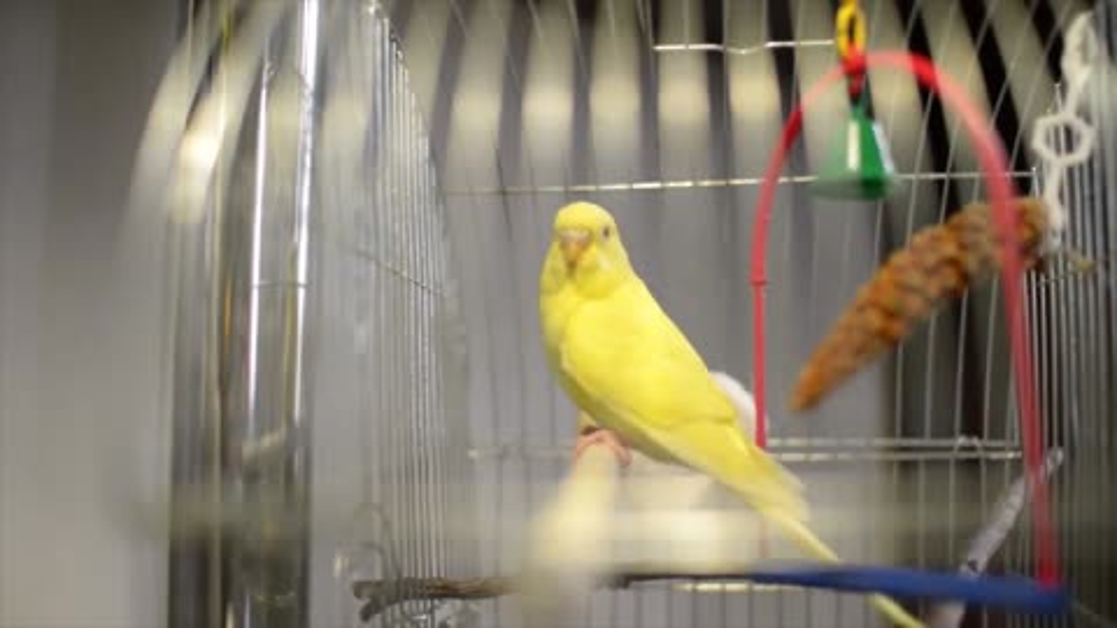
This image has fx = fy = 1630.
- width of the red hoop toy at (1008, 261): 9.5 centimetres
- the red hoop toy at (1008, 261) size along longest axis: 19.0 centimetres
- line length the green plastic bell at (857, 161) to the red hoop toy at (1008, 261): 6.0 centimetres
